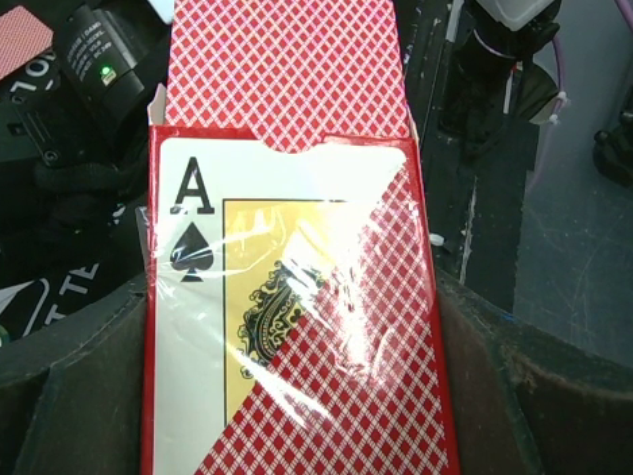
Input: How much larger is the depth of point <109, 22> than that of point <370, 315>, in centimeters?
Output: 12.6
Input: closest to cam between point <609, 280> and point <158, 123>?
Output: point <158, 123>
Input: What is the depth value of point <356, 80>, in centimeters?
Output: 13.6
Input: Depth estimate for point <397, 146>, please. I need it in centimeters.
Output: 13.0
Input: In three-dimensional space, how far apart are point <397, 146> and point <158, 123>, in centimeters?
Output: 5.8
Input: Find out if point <325, 119> is farther than 9 centimeters from the camera
Write 1 for yes and 0 for no.
Output: 1
Input: What's the straight distance from point <370, 315> over to point <609, 280>, in centimeters?
Output: 52.0
Input: how far is it point <356, 80> to point <325, 119>
I need it in centimeters.
Output: 1.6
